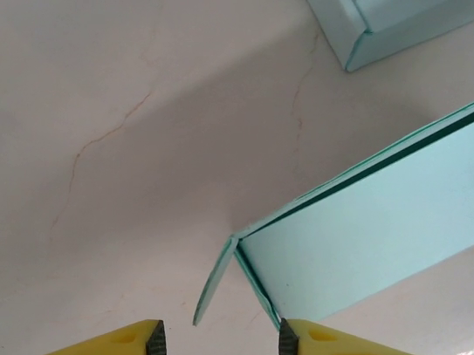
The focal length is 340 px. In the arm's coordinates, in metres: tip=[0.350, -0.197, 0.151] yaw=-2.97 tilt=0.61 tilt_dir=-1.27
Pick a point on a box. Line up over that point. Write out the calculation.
Box: at (367, 30)
Where the gripper would land: (240, 292)
Error right in the image ≈ 0.077 m
Error up in the image ≈ 0.148 m
Image right, in the arm's axes = (cos(yaw), sin(yaw)) = (cos(-2.97), sin(-2.97)) = (-0.985, -0.171)
Image up, in the arm's axes = (-sin(yaw), cos(yaw)) = (0.171, -0.985)
Move = error right · image right + error up · image up = 0.077 · (-0.985, -0.171) + 0.148 · (0.171, -0.985) = (-0.051, -0.159) m
New position = tip + move = (0.350, -0.197) + (-0.051, -0.159) = (0.299, -0.356) m
Length of the move = √((-0.051)² + (-0.159)²) = 0.167 m
Lined up already (within 0.02 m)? 0.167 ≥ 0.02, so no
